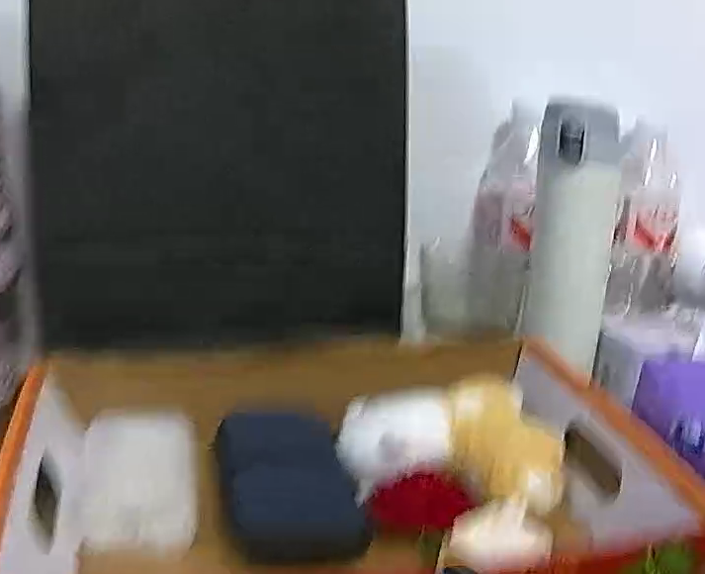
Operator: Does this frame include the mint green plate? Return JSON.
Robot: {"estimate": false}
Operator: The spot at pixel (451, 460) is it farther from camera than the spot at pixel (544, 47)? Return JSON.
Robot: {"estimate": false}
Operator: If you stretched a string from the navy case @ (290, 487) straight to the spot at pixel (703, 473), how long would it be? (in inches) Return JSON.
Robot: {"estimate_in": 10.3}
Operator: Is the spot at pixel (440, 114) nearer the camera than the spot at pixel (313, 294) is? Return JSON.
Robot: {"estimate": false}
